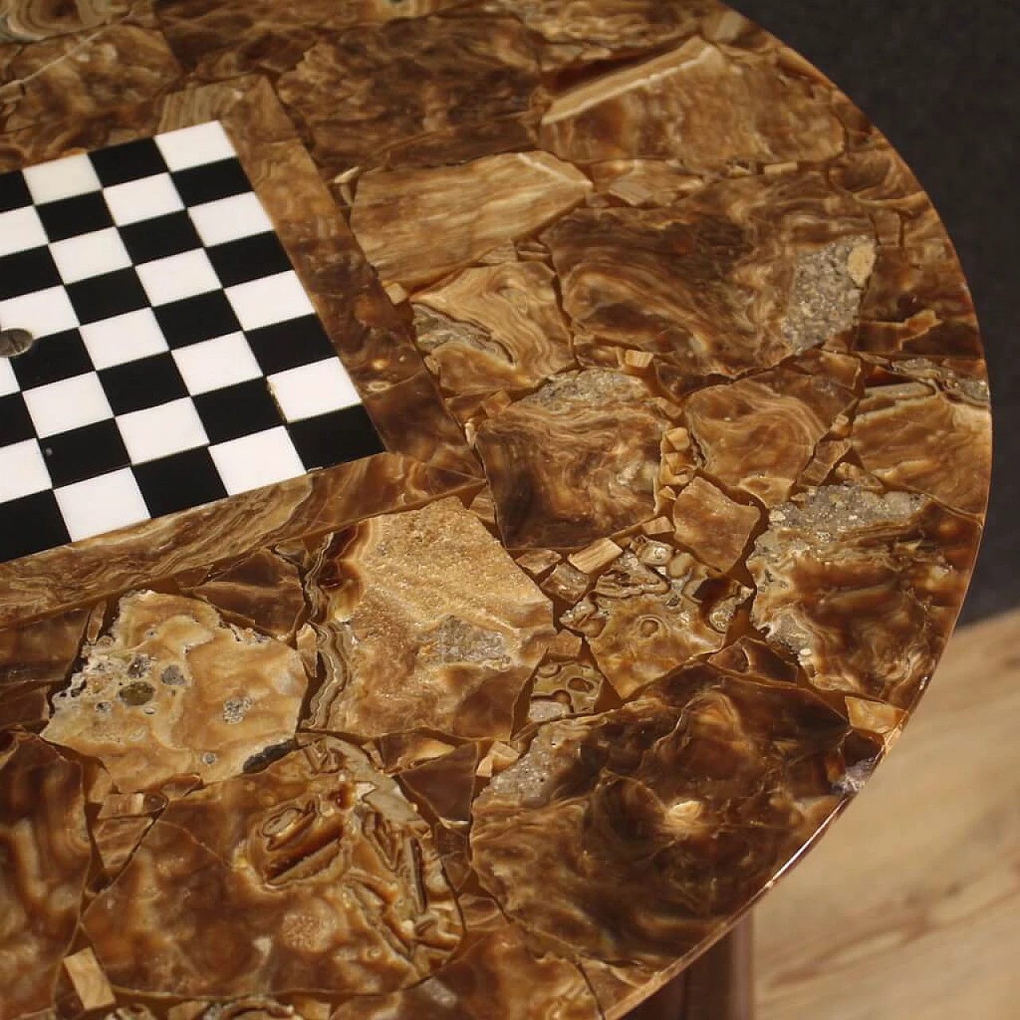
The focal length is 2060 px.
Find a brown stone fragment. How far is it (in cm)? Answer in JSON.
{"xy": [661, 815], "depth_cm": 78.8}
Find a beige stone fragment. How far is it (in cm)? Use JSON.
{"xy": [280, 888], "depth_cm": 77.3}
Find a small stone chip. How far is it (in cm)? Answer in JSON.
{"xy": [89, 980], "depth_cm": 75.1}
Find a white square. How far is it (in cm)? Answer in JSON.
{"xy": [313, 390], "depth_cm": 92.8}
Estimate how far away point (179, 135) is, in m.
1.052
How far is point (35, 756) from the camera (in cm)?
80.9
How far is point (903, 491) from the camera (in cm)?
88.2
